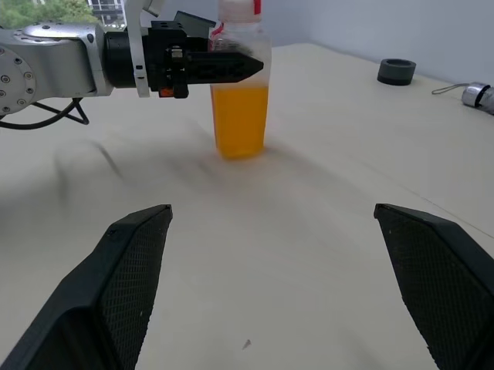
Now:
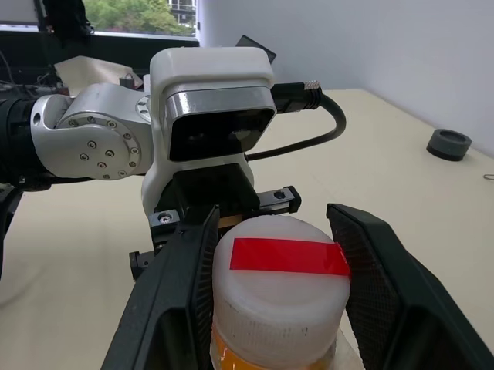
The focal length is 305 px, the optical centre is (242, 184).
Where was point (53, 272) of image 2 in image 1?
[31, 245]
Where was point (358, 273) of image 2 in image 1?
on the gripper
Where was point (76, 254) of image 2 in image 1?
[53, 224]
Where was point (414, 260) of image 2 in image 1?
on the gripper
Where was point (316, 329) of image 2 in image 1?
moved
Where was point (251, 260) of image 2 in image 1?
out of view
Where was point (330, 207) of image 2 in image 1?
on the gripper
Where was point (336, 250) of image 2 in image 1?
on the gripper
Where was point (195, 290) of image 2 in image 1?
on the gripper
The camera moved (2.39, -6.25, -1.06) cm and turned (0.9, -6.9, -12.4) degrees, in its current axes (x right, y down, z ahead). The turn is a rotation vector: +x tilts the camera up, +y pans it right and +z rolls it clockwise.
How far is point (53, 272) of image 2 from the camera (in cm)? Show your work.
In image 1: (31, 245)
Lens distortion: small
Corrected for the turn = (31, 245) rotated by (-0.9, 6.9, 12.4) degrees = (73, 206)
Shift in y = 206 − 272 = -66 px
Pixels from centre = 206 − 184 = 22 px
Depth = (focal length × move down − pixels from centre × move ahead) / shift = (305 × (-6.25) − 22 × (-1.06)) / (-66) = (-1906.25 − (-23.32)) / (-66) = -1882.93 / (-66) = 28.5 cm
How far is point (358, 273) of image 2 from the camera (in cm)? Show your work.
In image 1: it moves with the camera, so can't triangulate
Depth ≈ 7.8 cm
